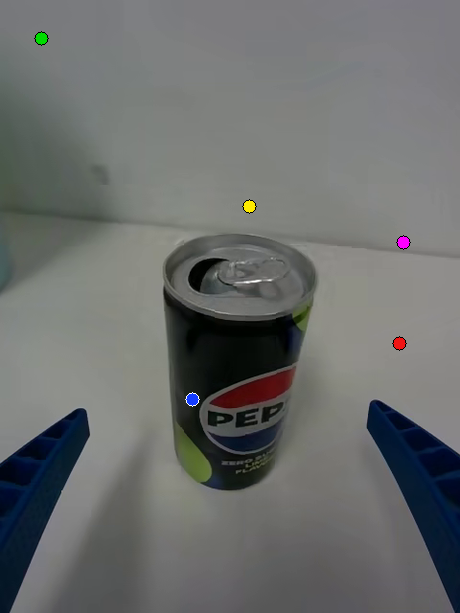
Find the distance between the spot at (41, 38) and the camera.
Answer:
11.7 in
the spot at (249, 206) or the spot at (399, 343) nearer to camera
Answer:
the spot at (399, 343)
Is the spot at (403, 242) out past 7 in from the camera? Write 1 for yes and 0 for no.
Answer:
1
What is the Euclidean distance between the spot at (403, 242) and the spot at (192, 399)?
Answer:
12.0 in
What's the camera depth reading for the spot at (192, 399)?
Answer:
5.4 in
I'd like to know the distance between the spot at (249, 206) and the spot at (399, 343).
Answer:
7.3 in
